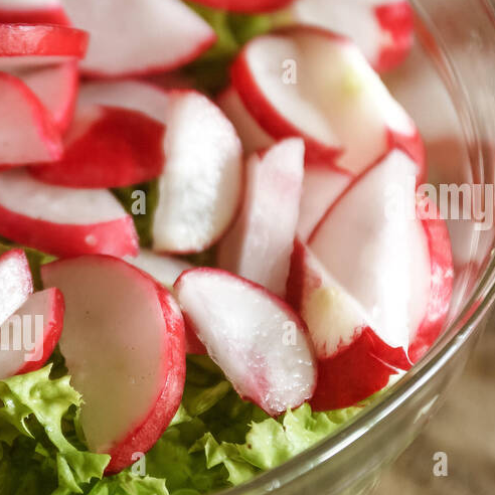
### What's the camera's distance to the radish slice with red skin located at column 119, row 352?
10.7 inches

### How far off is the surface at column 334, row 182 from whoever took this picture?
11.8 inches

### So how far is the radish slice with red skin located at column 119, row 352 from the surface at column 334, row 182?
2.1 inches

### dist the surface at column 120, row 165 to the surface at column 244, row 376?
1.8 inches

